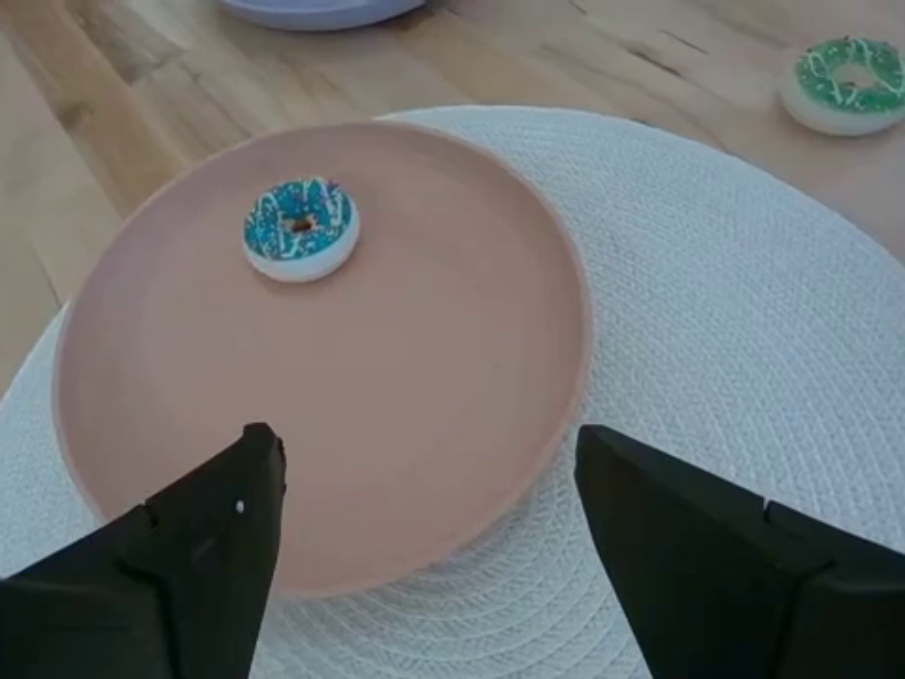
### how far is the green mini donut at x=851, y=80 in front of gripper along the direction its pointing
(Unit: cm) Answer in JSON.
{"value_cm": 17.9}

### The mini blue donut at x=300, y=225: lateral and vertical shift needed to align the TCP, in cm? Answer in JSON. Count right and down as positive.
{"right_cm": -3.8, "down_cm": -1.5}

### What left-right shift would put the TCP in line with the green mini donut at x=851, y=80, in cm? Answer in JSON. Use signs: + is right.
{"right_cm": 19.1}

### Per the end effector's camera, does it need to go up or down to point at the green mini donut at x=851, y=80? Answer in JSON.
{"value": "up"}

